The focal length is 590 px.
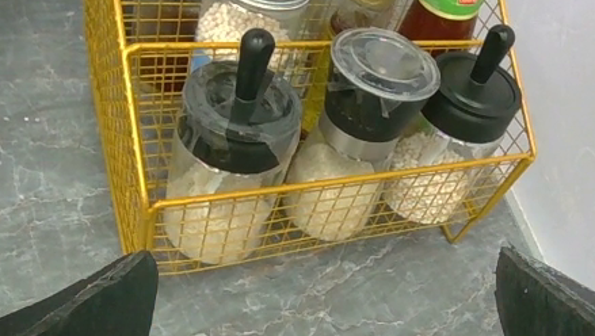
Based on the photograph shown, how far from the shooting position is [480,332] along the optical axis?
0.42 metres

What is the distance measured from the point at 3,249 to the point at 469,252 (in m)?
0.34

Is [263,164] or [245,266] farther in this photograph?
[245,266]

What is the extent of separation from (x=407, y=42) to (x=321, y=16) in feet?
0.23

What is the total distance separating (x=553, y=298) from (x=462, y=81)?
0.895 ft

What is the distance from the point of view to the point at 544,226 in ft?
1.80

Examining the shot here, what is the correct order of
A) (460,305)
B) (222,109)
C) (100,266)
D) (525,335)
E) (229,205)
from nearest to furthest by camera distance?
1. (525,335)
2. (222,109)
3. (229,205)
4. (100,266)
5. (460,305)

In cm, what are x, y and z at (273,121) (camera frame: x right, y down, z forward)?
(-1.2, -2.3, 30.0)

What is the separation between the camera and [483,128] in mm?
357

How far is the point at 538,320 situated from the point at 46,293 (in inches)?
12.97

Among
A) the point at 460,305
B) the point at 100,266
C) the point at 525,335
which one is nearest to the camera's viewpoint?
the point at 525,335

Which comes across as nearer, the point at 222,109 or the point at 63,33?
the point at 222,109

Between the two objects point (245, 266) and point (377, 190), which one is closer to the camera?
point (377, 190)

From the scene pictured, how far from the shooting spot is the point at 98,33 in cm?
39.1

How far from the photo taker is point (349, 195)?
0.36 metres

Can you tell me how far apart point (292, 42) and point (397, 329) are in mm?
214

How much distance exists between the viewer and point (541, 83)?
559 millimetres

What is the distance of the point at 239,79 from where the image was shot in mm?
292

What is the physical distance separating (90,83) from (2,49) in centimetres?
7.6

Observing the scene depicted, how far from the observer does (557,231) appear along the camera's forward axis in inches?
20.90

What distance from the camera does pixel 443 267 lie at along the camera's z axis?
45.5cm

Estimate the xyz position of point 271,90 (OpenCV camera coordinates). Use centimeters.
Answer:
(-1.3, -4.1, 31.2)

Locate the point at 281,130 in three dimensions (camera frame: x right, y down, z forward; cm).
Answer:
(-0.8, -1.8, 29.7)
